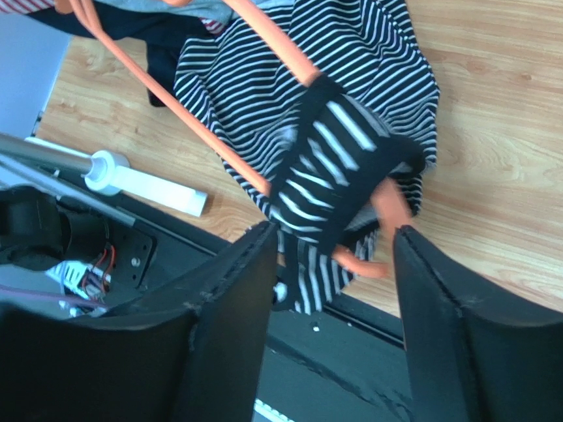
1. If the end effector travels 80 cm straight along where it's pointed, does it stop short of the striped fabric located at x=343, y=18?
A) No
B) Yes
A
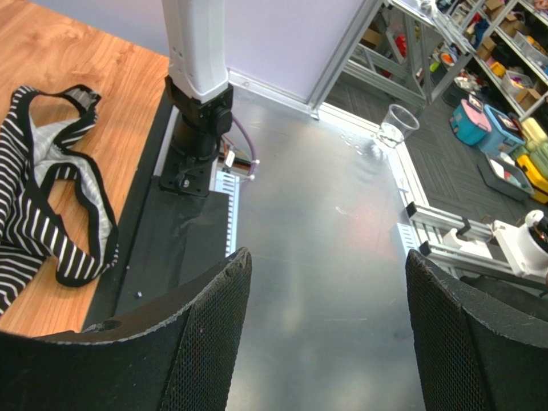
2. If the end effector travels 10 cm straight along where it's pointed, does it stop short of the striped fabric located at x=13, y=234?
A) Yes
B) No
A
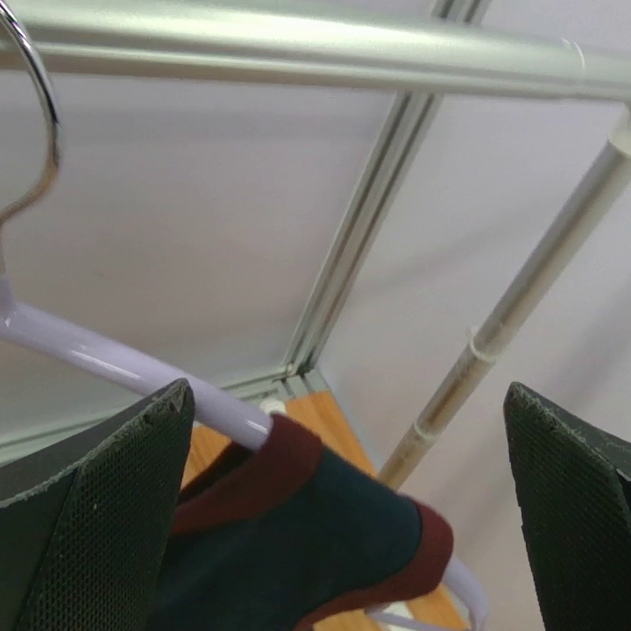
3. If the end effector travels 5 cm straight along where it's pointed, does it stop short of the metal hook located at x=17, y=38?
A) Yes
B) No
B
